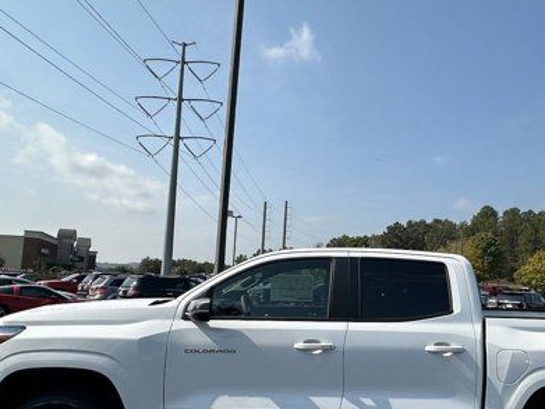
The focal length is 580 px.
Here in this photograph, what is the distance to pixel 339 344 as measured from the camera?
4.12m

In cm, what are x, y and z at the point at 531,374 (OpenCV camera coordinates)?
(186, 122, 395)

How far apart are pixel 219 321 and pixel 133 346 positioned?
63 centimetres

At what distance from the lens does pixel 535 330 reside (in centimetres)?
408

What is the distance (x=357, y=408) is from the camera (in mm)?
4029

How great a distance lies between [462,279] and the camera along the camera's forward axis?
14.2 ft

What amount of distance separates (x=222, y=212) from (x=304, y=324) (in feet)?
24.7

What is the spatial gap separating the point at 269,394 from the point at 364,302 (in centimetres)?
96

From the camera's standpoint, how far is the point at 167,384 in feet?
13.8

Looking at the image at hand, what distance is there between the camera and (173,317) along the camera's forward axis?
14.4 ft

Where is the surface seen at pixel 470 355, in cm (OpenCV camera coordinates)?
(142, 109, 403)

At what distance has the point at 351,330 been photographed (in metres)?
4.17

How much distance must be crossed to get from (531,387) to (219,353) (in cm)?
225

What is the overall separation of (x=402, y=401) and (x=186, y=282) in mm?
15073

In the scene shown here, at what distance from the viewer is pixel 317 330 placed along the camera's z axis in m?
4.18

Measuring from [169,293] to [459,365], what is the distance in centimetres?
1447

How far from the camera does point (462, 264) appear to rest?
14.8 ft

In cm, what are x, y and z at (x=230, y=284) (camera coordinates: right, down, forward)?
(-31, 61, 447)
